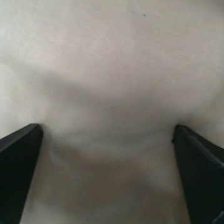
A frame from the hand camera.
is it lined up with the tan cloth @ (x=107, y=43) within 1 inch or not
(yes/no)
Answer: no
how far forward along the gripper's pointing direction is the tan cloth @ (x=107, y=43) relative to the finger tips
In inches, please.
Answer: 1.2 inches
